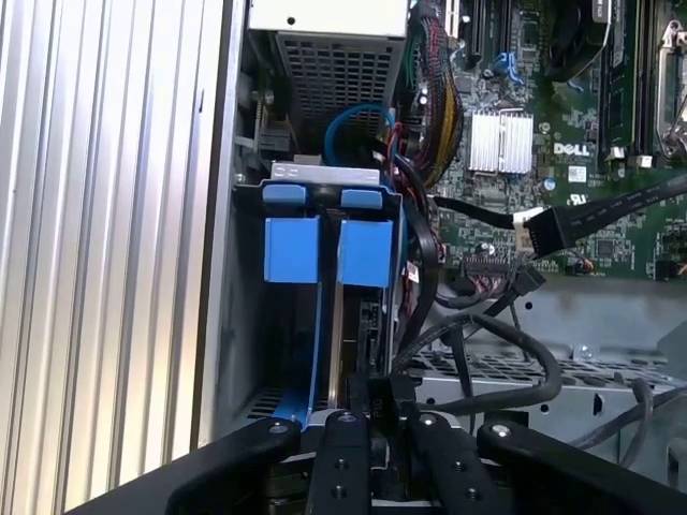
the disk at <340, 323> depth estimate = 0.176 meters
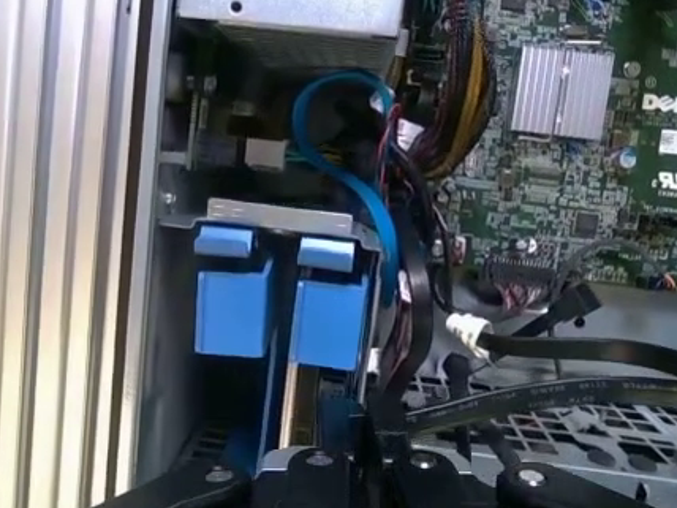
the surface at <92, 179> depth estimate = 0.344 meters
